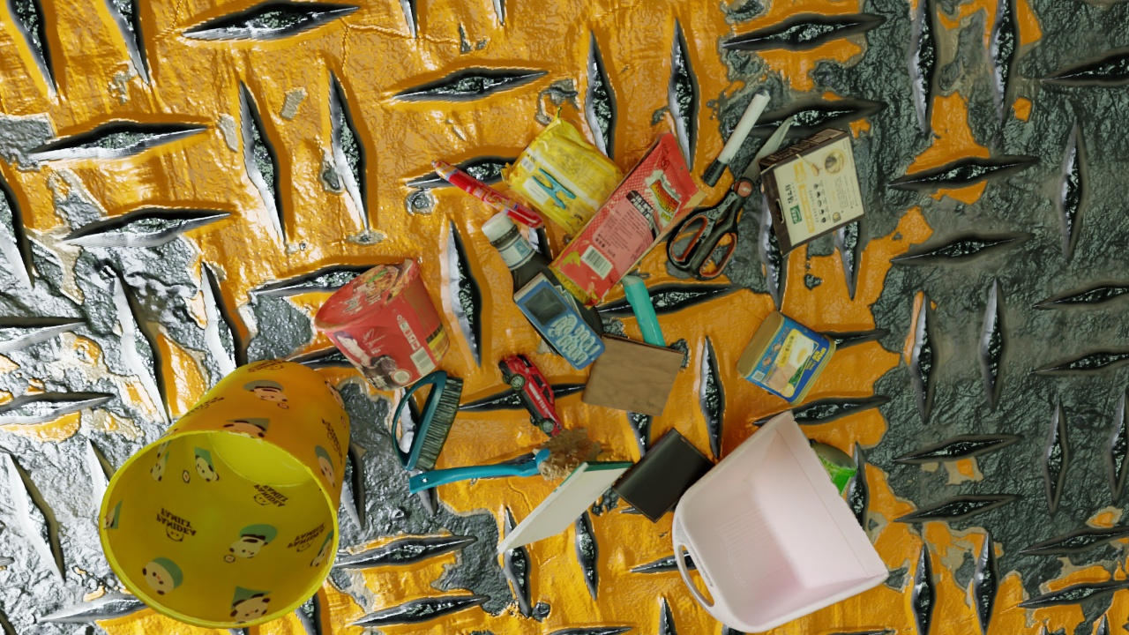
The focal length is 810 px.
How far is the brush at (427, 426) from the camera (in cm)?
103.2
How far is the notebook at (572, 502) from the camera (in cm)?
102.7
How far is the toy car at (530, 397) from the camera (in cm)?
103.8
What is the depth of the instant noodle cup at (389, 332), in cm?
95.3
